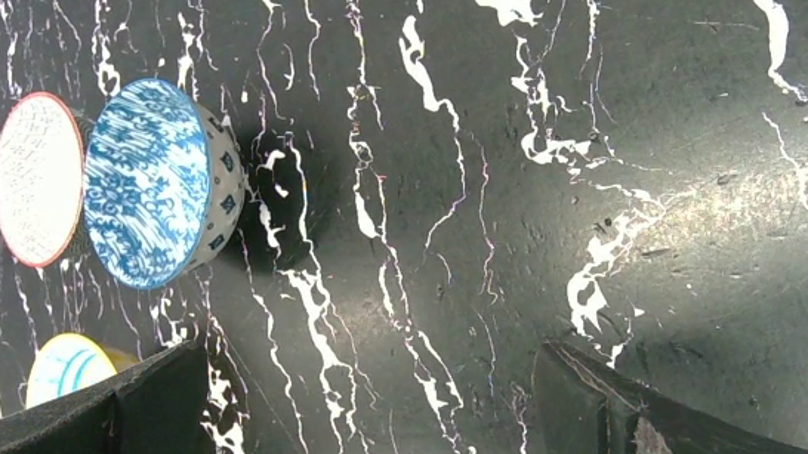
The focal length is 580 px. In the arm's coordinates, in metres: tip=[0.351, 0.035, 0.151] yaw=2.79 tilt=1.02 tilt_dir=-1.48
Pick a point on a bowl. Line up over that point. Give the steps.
Bowl: pixel (162, 161)
Spot straight below the gripper: (548, 324)
Error right in the image ≈ -0.247 m
Error up in the image ≈ 0.097 m
Image right, in the arm's axes = (cos(yaw), sin(yaw)) = (cos(2.79), sin(2.79)) = (-0.939, 0.344)
Image up, in the arm's axes = (-sin(yaw), cos(yaw)) = (-0.344, -0.939)
Move = error right × image right + error up × image up = -0.247 × (-0.939, 0.344) + 0.097 × (-0.344, -0.939) = (0.199, -0.176) m
Target = tip + move = (0.351, 0.035) + (0.199, -0.176) = (0.550, -0.141) m
Distance to move = √(0.199² + (-0.176)²) = 0.266 m
Already lined up (within 0.02 m)? 0.266 ≥ 0.02, so no
